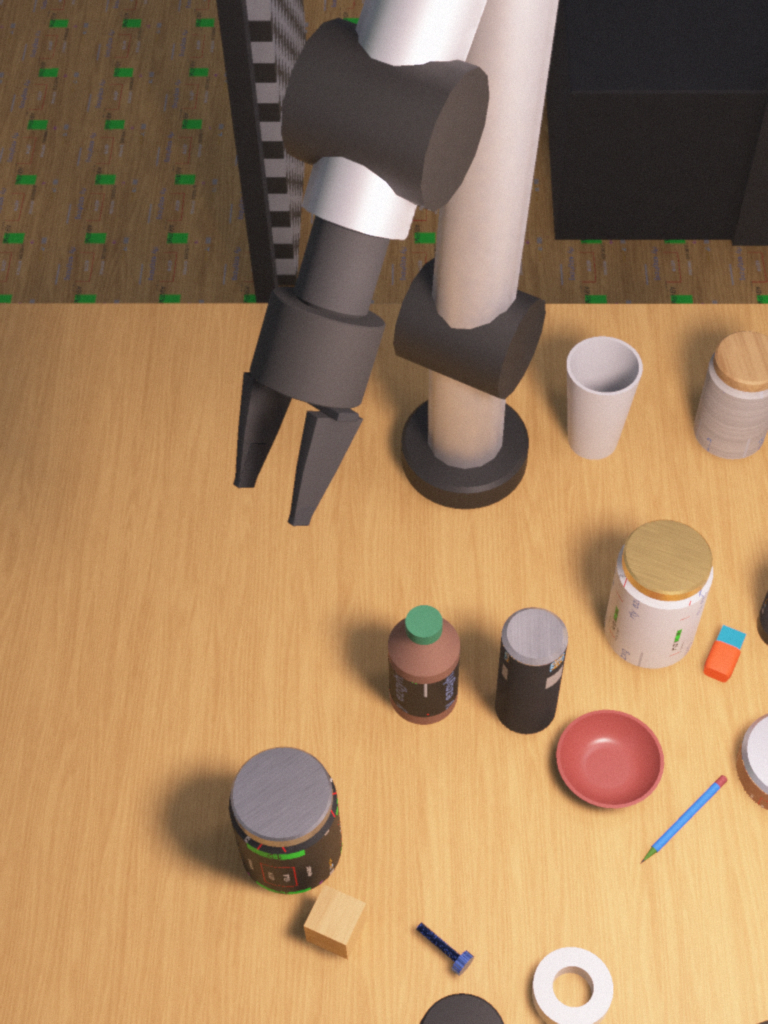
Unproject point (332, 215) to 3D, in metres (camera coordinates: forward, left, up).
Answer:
(0.948, 0.032, 0.186)

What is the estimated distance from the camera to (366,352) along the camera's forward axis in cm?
98.4

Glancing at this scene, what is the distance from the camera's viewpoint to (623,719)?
128.2 centimetres

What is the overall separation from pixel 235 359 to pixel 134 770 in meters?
0.45

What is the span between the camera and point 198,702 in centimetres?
132.2

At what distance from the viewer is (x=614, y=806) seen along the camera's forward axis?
123.5 centimetres

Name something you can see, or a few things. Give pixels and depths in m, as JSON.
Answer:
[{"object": "bottle", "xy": [423, 666], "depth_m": 1.228}, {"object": "bowl", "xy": [610, 758], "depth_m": 1.281}]

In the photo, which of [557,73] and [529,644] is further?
[557,73]

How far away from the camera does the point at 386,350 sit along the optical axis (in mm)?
1539

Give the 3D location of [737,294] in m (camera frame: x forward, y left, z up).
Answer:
(2.801, -0.654, 0.403)

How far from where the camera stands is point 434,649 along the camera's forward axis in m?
1.22

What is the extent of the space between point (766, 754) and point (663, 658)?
0.12 meters

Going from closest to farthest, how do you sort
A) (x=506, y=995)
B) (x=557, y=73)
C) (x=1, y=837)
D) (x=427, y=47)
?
(x=427, y=47) < (x=506, y=995) < (x=1, y=837) < (x=557, y=73)

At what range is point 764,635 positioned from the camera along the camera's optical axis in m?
1.34

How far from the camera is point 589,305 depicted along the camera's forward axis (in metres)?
1.57

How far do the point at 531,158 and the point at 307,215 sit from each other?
1837 millimetres

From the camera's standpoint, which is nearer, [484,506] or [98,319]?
[484,506]

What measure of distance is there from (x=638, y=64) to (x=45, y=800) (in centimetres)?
183.5
